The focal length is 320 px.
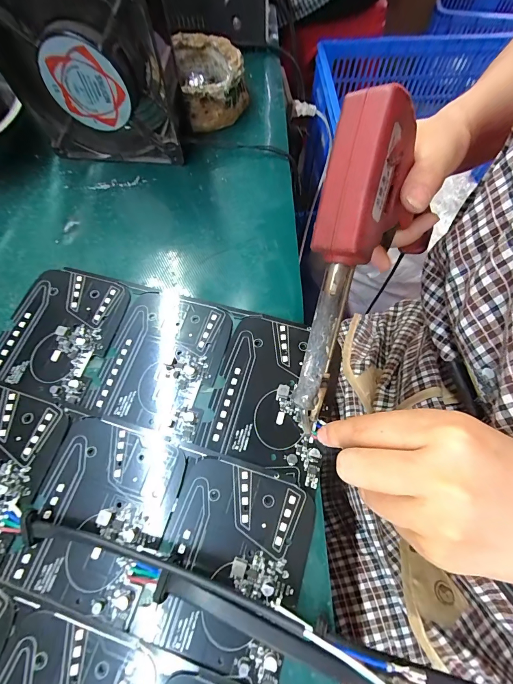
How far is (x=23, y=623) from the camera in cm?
16.3

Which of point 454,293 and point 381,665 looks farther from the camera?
point 454,293

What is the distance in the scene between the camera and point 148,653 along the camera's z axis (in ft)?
0.517

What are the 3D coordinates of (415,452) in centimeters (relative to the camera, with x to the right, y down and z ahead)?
(6.8, 4.7, 13.3)

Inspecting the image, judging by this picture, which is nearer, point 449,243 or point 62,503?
point 62,503

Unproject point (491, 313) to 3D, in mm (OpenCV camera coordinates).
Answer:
(129, -15, 174)

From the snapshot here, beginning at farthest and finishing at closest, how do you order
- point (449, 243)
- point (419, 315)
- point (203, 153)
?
point (419, 315) → point (203, 153) → point (449, 243)

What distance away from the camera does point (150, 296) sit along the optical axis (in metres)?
0.243

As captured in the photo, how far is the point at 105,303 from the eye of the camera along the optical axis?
0.785 feet

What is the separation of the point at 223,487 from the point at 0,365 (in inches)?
6.84

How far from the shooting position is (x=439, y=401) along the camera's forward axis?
0.780ft

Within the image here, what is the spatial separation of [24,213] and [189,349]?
0.634 ft

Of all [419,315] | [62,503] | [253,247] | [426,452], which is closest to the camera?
[426,452]

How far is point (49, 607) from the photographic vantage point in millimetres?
166

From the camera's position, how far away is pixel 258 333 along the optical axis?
0.227 meters

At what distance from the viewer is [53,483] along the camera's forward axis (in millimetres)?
189

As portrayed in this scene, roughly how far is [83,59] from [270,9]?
266mm

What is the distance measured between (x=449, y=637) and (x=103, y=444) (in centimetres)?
26.5

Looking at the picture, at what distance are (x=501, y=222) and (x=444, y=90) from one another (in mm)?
1305

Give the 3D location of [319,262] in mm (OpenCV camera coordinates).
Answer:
(152, -189, 774)

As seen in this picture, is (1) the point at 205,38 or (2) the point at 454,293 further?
(1) the point at 205,38

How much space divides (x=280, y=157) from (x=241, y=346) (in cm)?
19.4

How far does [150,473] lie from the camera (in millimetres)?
191
